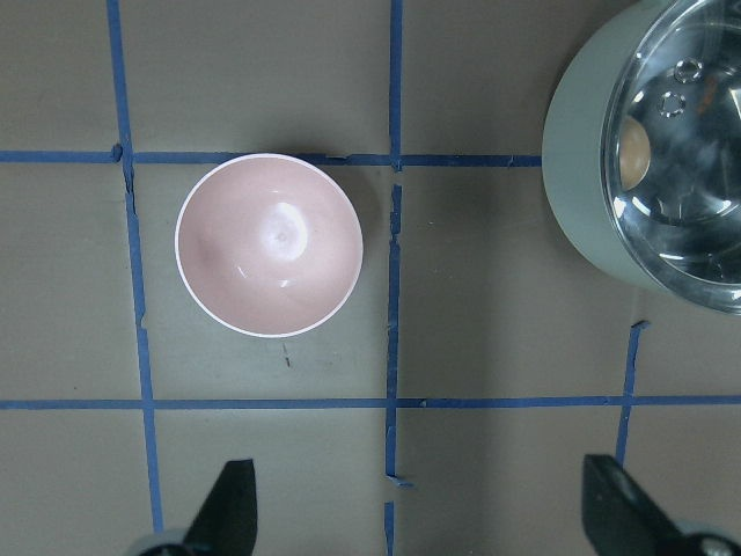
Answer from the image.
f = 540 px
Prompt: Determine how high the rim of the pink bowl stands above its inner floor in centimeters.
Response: Approx. 5.9cm.

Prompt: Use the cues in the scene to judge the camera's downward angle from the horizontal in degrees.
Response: Approx. 77 degrees.

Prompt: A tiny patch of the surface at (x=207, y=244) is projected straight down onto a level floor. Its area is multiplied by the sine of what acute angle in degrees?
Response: Approx. 22 degrees.

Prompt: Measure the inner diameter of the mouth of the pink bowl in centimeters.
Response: Approx. 14.1cm.

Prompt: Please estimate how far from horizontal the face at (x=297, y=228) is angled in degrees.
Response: Approx. 3 degrees.

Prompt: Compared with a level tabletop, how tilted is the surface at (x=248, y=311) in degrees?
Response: Approx. 67 degrees.

